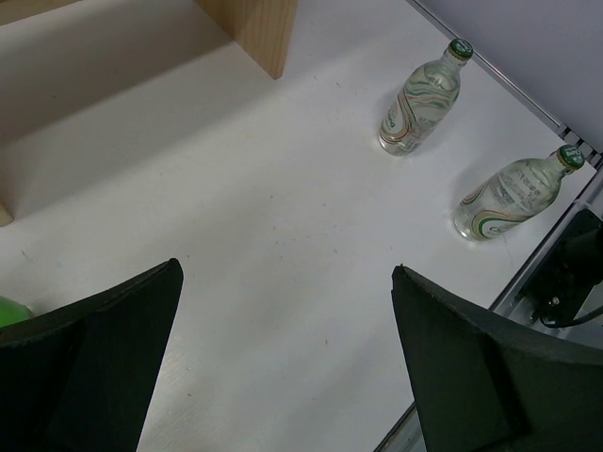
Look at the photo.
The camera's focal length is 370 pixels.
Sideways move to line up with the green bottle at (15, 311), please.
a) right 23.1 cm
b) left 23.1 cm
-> b
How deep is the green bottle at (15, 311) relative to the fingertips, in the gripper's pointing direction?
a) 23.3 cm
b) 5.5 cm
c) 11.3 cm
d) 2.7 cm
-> b
